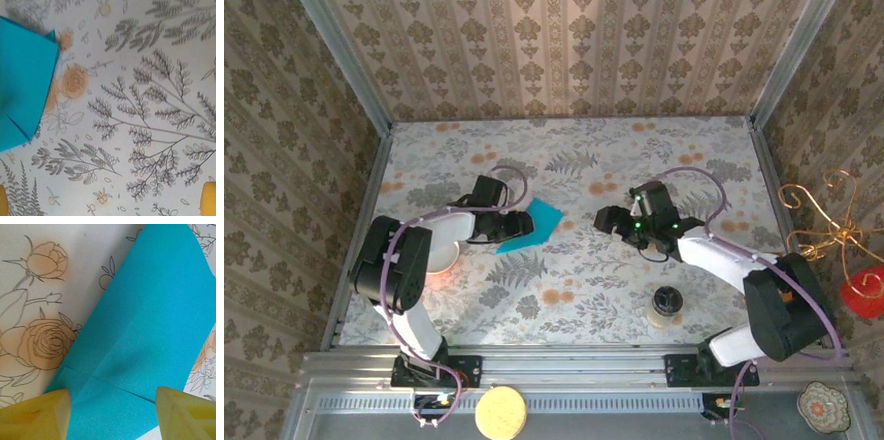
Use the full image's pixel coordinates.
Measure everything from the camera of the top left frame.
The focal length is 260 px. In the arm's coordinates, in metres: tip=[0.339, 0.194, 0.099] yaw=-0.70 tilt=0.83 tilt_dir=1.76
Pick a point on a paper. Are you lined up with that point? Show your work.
Paper: pixel (18, 95)
Going straight down, the gripper lands at: (190, 159)
Error right in the image ≈ -0.171 m
Error up in the image ≈ 0.048 m
Image right, in the arm's axes = (cos(yaw), sin(yaw)) = (cos(-0.70), sin(-0.70)) = (0.765, -0.644)
Image up, in the arm's axes = (-sin(yaw), cos(yaw)) = (0.644, 0.765)
Move = error right × image right + error up × image up = -0.171 × (0.765, -0.644) + 0.048 × (0.644, 0.765) = (-0.100, 0.147) m
Target = tip + move = (0.339, 0.194) + (-0.100, 0.147) = (0.239, 0.341) m
Length of the move = √((-0.100)² + 0.147²) = 0.178 m
Lined up (within 0.02 m)? 0.178 ≥ 0.02, so no
